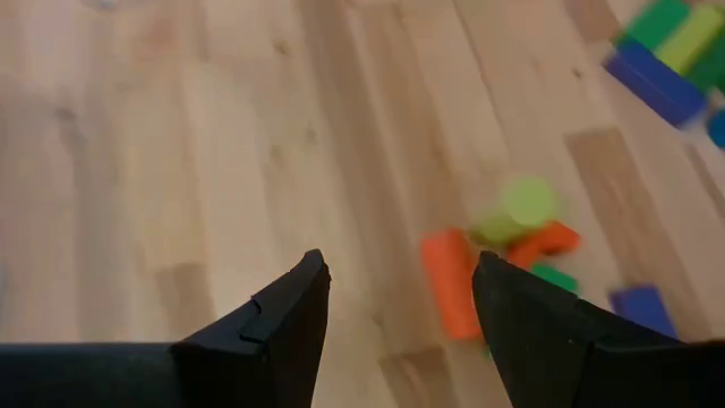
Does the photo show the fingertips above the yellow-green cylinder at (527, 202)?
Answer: No.
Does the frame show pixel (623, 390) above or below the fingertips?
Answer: Below.
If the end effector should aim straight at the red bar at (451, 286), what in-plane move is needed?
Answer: 38 mm to the right; 58 mm down.
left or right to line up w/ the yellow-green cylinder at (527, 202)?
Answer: Right.
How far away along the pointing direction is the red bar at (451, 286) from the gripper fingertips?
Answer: Around 85 mm.
